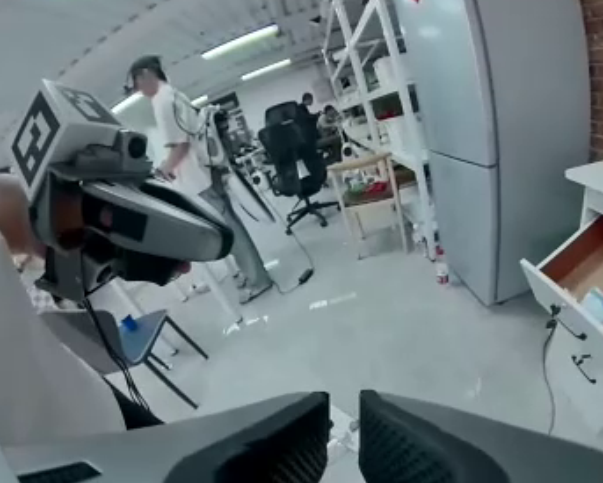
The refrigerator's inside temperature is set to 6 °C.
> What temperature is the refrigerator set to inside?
The refrigerator is set to 6 °C.
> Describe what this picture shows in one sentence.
A wide view of a bright indoor workspace with a gripper at the bottom edge, another handheld device with black-and-white markers on the left, people in the background, a white shelf, a tall fridge and an open drawer.
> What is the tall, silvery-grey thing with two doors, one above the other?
It is a refrigerator.
> Camera distance of point x=391, y=264? Give it in cm. A rough figure will do. Number only.
190
> Would point x=401, y=359 be more than 60 cm from the camera in this shot?
Yes.
> What distance is point x=542, y=355 from the camera at? Give it in cm. A rough figure will do. Number only.
85
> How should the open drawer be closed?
Push its front gently and evenly until it is shut, making sure nothing inside sticks out.
> I want to know how far the person @ x=171, y=143 is from the camera. Give it in cm. A rough figure will do. Number only.
174
